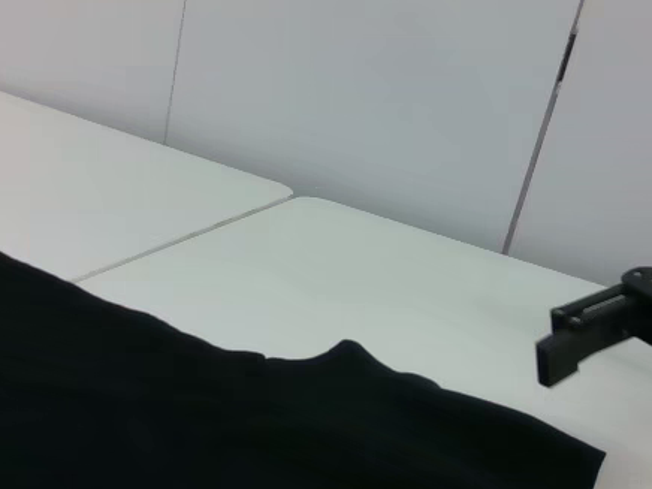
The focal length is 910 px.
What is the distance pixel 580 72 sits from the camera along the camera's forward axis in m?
0.78

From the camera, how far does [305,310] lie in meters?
0.61

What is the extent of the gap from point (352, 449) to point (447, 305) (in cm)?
26.1

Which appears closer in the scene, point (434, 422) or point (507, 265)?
point (434, 422)

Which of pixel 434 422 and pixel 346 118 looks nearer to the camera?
pixel 434 422

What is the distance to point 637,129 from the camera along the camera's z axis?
77.9 cm

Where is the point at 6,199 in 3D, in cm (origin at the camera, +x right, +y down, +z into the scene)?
(-24.2, -3.4, 68.0)

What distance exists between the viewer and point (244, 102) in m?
0.91

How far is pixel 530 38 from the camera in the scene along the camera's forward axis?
0.79 meters

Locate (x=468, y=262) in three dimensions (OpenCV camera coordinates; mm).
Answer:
(121, 16, 784)

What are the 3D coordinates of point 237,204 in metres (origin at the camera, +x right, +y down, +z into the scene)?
(-0.078, -0.036, 0.800)

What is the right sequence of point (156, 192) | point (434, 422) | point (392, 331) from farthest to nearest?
point (156, 192) > point (392, 331) > point (434, 422)

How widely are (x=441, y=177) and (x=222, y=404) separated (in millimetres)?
442

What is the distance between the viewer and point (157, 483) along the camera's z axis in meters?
0.38

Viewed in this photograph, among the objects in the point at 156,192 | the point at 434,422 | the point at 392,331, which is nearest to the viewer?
the point at 434,422

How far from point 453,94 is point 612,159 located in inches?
5.65

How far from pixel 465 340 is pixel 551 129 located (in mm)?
259

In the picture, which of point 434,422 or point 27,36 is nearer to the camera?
point 434,422

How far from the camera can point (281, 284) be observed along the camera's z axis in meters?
0.65

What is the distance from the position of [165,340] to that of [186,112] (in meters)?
0.47

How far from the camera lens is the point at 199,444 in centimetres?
41.7

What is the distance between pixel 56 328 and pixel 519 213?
467mm

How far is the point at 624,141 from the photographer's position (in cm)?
78.5
